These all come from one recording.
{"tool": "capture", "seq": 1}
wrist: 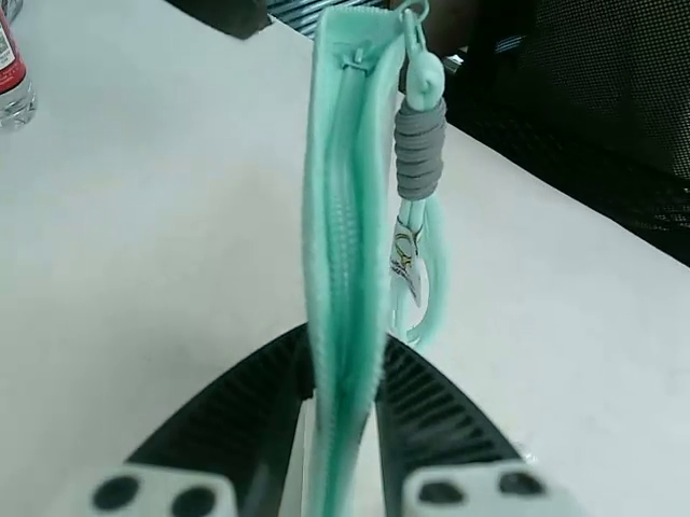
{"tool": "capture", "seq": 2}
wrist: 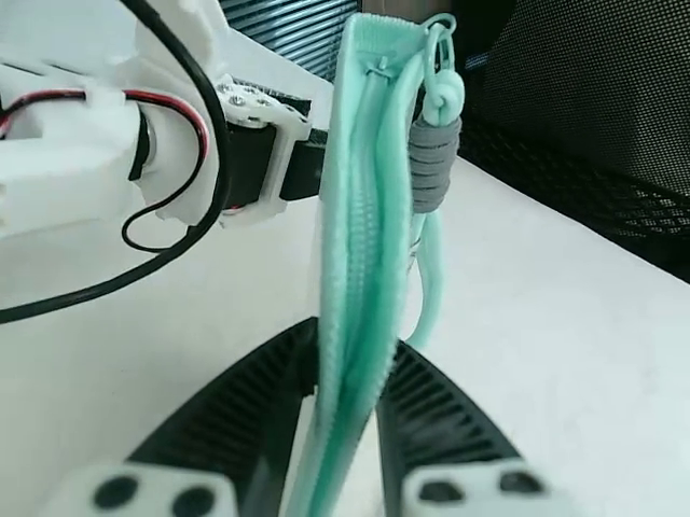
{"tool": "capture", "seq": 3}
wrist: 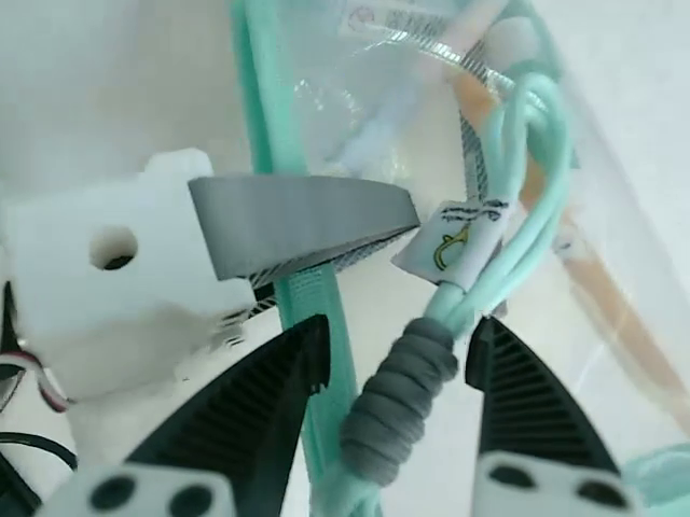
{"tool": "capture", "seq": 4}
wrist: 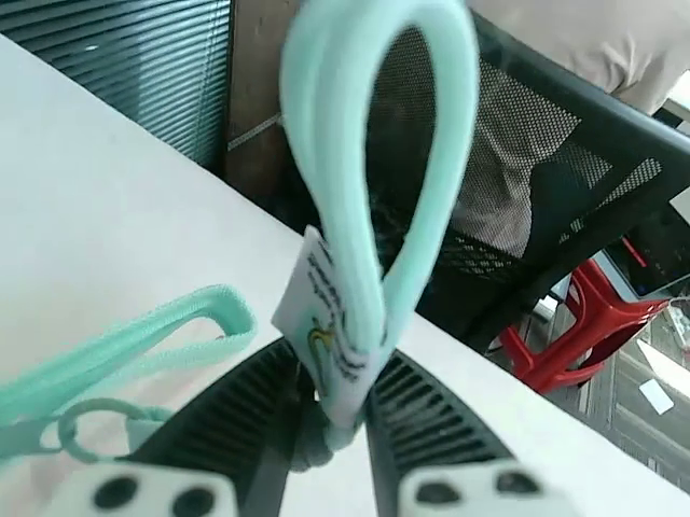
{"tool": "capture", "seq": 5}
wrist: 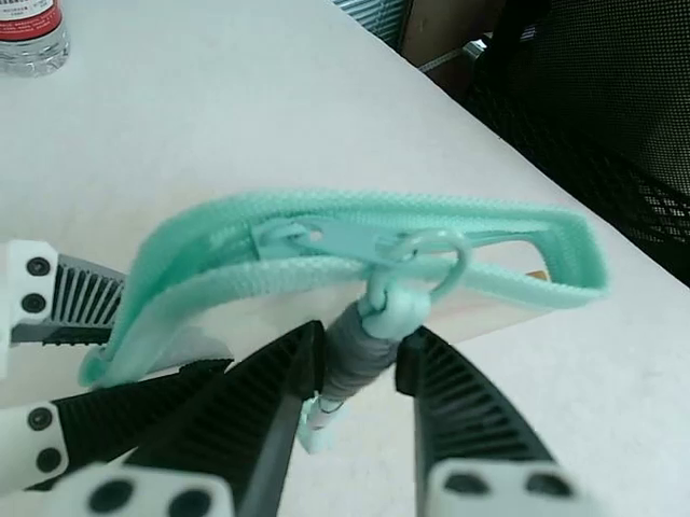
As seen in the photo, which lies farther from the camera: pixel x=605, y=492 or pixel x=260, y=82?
pixel x=260, y=82
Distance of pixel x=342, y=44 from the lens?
about 48.7 cm
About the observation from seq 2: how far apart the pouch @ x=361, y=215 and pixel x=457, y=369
about 21.4 cm
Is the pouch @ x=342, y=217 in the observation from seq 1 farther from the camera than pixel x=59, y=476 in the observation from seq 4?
nope
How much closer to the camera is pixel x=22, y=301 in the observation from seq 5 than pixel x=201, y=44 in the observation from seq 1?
34.7 cm
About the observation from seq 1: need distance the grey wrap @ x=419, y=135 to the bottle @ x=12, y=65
about 35.7 cm
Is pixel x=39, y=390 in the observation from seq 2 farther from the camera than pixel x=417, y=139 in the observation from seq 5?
nope
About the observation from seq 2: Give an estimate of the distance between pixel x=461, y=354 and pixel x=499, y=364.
about 2.5 cm
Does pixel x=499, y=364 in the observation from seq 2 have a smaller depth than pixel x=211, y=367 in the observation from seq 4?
yep
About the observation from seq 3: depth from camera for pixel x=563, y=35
about 24.6 cm
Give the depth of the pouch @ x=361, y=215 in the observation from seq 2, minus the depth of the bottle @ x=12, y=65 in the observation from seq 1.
-23.4 cm
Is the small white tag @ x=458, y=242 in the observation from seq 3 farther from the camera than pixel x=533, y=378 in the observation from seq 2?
nope
